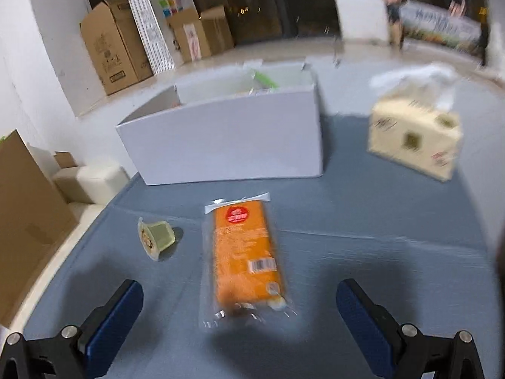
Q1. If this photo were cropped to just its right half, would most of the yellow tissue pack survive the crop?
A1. yes

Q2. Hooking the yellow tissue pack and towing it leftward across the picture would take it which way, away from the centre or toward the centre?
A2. toward the centre

